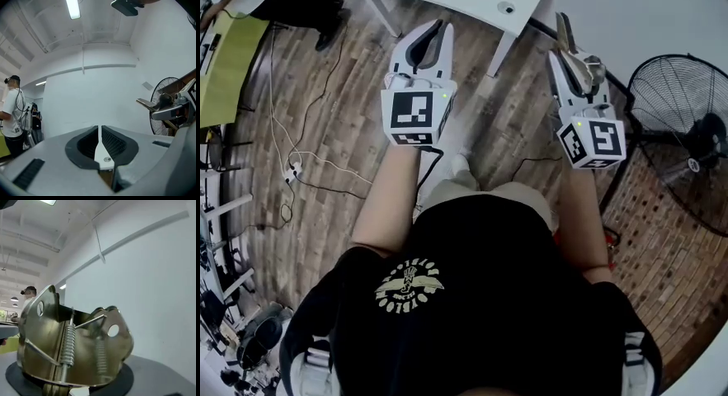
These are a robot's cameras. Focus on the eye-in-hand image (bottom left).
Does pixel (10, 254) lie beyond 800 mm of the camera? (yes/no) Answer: yes
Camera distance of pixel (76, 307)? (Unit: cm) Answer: Along the camera's viewing axis, pixel (76, 307) is 141.4 cm out.
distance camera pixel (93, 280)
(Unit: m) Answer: Pixel (93, 280) has a depth from the camera of 1.291 m.
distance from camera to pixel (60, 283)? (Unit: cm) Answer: The distance from the camera to pixel (60, 283) is 196.8 cm.
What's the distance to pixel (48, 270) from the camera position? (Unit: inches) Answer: Pixel (48, 270) is at a depth of 108.8 in.
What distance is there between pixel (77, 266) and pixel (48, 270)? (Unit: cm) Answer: A string stretched from pixel (77, 266) to pixel (48, 270) would measure 193.2 cm.
